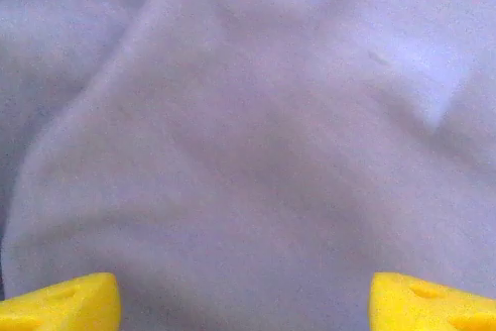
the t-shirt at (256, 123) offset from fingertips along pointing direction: 0.042 m
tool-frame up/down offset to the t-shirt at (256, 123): 0.026 m up
